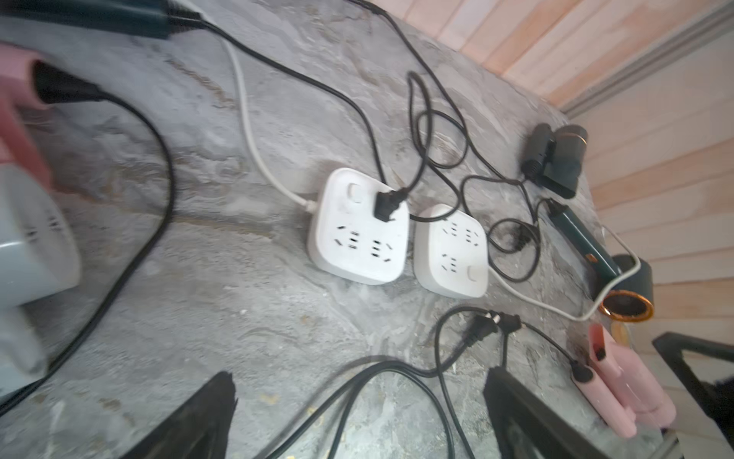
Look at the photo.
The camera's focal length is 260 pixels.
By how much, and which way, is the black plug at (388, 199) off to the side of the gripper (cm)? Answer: 2.6 centimeters right
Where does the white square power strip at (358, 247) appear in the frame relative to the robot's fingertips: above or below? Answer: above
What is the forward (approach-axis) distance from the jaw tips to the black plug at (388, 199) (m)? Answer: 0.167 meters
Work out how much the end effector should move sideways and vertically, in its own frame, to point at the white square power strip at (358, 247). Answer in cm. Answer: 0.2 centimeters left, 2.8 centimeters down
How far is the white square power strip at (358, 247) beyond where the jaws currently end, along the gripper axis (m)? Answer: 0.142 meters
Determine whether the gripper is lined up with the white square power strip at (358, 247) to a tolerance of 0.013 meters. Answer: nope
